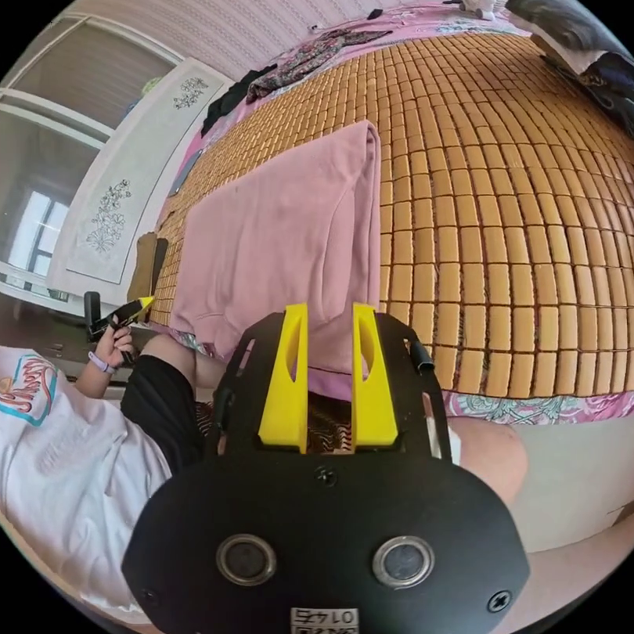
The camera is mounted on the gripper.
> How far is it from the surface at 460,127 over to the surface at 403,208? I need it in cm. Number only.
15.3
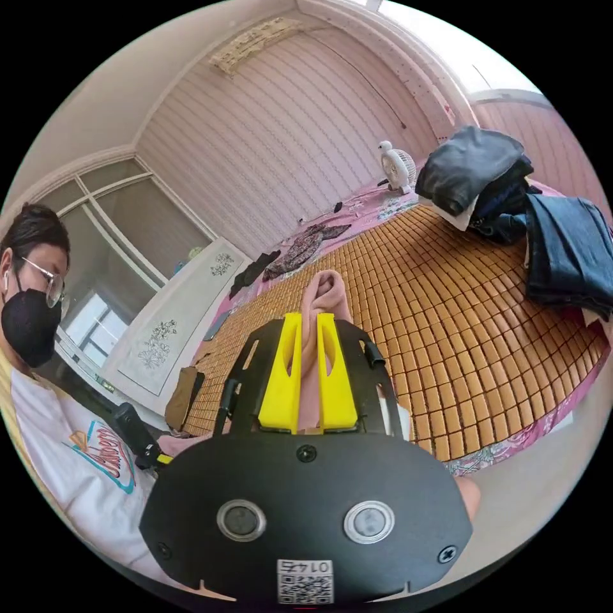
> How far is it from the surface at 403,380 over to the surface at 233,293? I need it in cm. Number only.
155.0
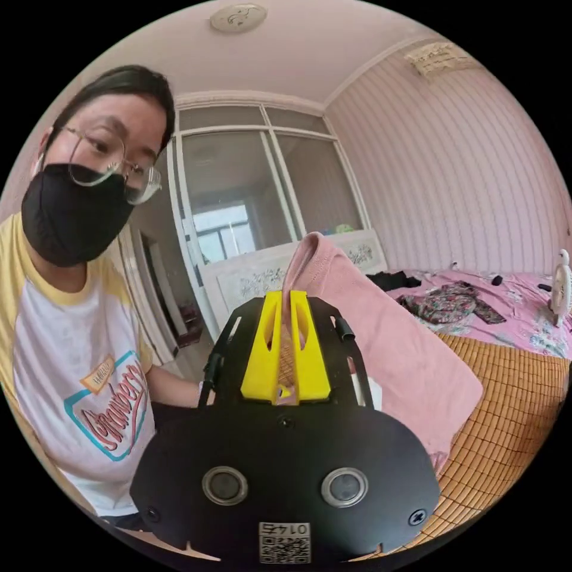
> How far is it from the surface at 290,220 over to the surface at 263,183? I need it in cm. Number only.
50.2
